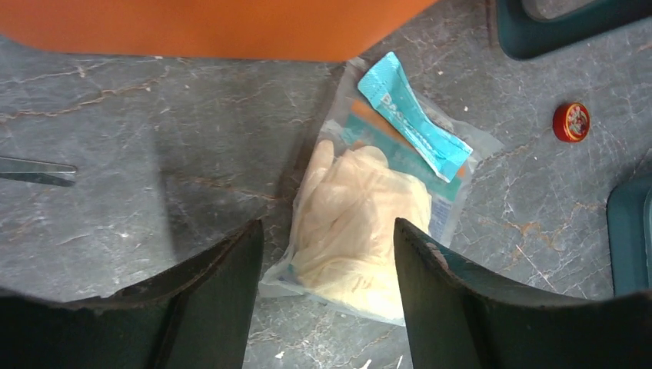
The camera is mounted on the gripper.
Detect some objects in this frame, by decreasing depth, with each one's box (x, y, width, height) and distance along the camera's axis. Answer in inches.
1. dark teal tray: [607, 174, 45, 122], 8.9 in
2. red round cap: [553, 102, 37, 40], 8.3 in
3. dark teal tray: [497, 0, 155, 60], 6.8 in
4. light blue packet: [358, 52, 115, 130], 6.4 in
5. clear plastic bag: [259, 58, 244, 267], 6.3 in
6. metal tweezers: [0, 157, 77, 30], 4.8 in
7. orange box: [0, 0, 436, 62], 4.6 in

